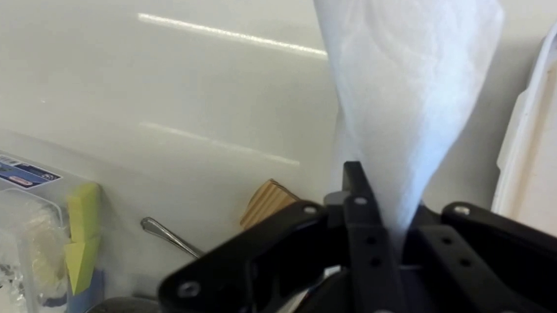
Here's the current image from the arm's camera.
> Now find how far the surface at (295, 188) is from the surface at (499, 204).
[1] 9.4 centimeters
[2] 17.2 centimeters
2
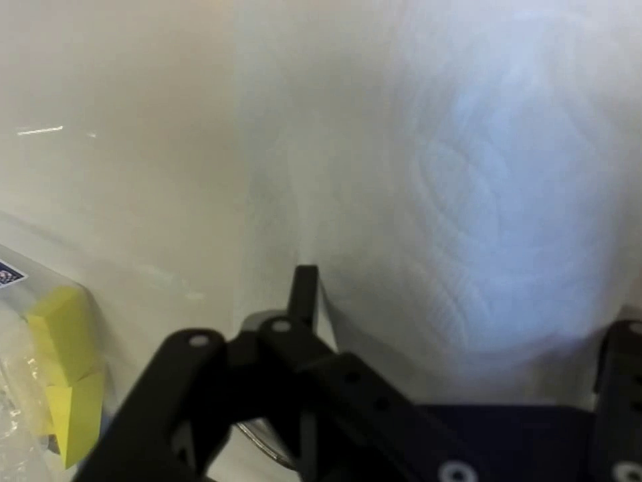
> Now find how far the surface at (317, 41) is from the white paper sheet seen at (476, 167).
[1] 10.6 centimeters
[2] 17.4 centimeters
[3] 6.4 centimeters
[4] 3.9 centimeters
3
